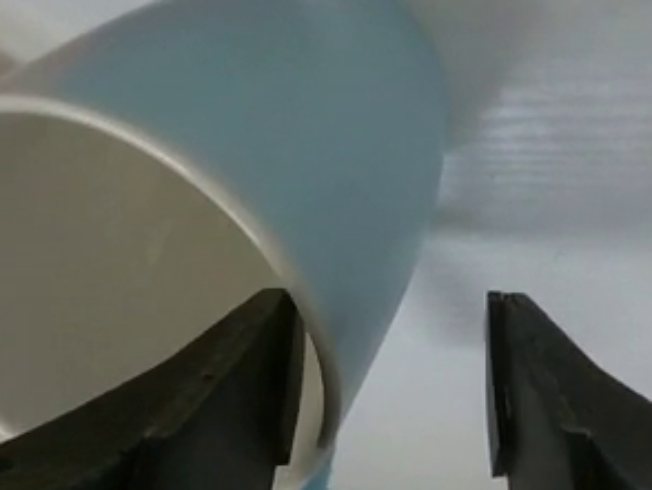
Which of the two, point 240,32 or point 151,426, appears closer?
point 151,426

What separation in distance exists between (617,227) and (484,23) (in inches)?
2.41

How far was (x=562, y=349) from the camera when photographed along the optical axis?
112 millimetres

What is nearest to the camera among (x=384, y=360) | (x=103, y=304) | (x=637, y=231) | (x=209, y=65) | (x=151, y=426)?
(x=151, y=426)

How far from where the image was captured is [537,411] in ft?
0.309

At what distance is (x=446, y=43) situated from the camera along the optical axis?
202 millimetres

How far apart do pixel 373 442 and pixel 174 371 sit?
0.192m

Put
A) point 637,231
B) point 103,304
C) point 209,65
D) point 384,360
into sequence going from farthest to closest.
point 384,360 → point 637,231 → point 103,304 → point 209,65

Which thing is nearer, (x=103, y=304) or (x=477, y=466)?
(x=103, y=304)

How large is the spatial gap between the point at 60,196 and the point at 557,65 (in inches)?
4.36

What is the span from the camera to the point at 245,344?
119mm

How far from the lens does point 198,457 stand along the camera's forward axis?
0.313ft

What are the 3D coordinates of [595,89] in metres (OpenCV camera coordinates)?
(0.062, -0.036, 0.193)

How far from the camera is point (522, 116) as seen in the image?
0.671 feet

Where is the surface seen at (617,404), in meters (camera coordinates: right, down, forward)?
(0.031, 0.017, 0.092)

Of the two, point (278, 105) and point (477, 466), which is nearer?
point (278, 105)

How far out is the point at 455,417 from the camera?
0.885ft

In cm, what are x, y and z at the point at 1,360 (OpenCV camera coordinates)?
(-6.0, 2.1, 17.2)

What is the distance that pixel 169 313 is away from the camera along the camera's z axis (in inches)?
7.72

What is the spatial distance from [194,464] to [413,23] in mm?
134

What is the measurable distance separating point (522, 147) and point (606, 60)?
31 mm

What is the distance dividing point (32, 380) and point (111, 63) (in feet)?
0.235

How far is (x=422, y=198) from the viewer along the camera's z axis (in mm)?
179
